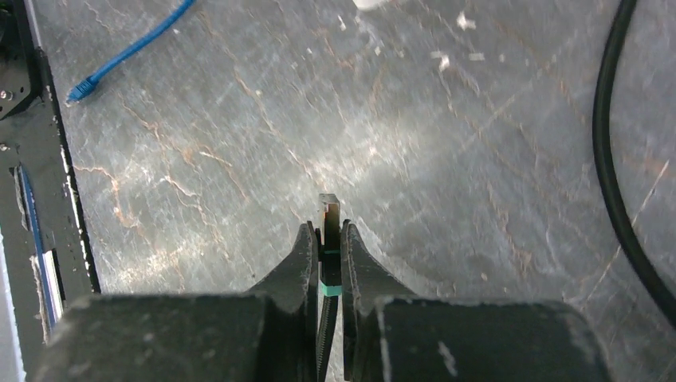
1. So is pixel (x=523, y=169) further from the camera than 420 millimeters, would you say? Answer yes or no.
No
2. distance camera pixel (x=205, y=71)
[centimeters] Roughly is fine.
I'd estimate 27 centimeters.
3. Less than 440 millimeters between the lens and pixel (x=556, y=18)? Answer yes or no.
Yes
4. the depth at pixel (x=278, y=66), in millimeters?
That's 244 millimeters.
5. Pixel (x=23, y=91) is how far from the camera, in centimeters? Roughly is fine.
Close to 35 centimeters.
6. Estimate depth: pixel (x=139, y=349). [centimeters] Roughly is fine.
Somewhere near 3 centimeters.
